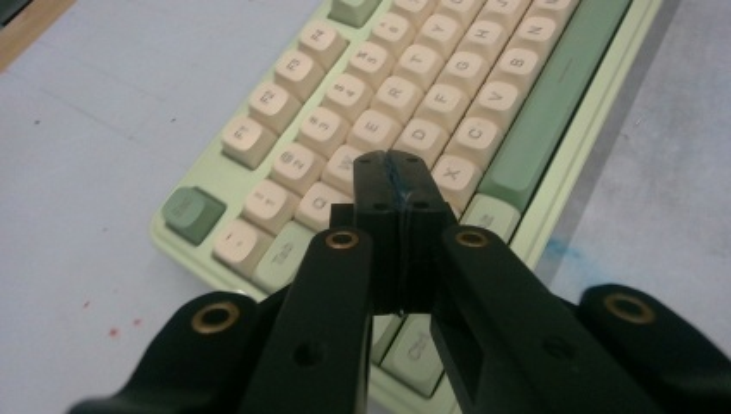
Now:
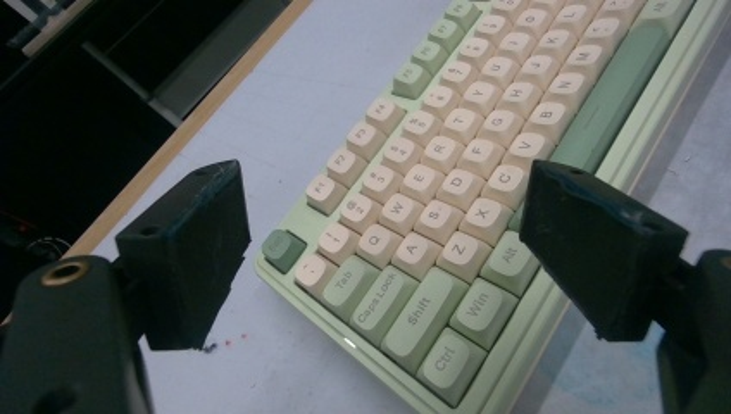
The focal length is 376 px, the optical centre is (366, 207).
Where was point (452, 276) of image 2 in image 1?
hidden
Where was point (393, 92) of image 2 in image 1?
[330, 15]
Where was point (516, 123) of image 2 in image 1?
[483, 69]
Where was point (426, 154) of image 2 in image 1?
[379, 98]
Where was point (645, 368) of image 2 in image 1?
hidden
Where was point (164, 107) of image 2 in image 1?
out of view
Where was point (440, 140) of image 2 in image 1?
[396, 82]
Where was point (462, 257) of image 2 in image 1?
hidden
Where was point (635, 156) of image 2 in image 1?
[603, 117]
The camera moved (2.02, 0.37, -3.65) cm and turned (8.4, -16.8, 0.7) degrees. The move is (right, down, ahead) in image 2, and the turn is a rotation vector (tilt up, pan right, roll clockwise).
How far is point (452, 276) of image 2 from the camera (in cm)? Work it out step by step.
In image 1: hidden, so can't triangulate
Estimated depth ≈ 15.1 cm
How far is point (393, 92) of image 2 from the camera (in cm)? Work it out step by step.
In image 1: (330, 15)
Lens distortion: small
Without the rotation = (330, 15) rotated by (-8.4, 16.8, -0.7) degrees = (438, 78)
Parallax in x = 438 - 393 = 45 px
Pixels from centre = 438 - 366 = 72 px
Depth = (focal length · move right - pixels from centre · move ahead) / parallax = (376 · 2.02 - 72 · (-3.65)) / 45 = (759.52 - (-262.8)) / 45 = 1022.32 / 45 = 22.7 cm
